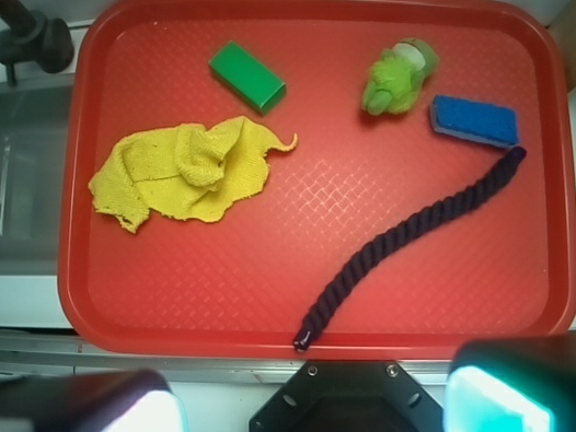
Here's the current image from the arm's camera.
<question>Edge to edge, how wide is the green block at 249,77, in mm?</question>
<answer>30 millimetres.</answer>
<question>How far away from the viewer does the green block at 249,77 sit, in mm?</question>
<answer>275 millimetres.</answer>
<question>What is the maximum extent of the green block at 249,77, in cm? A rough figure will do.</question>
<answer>6 centimetres.</answer>
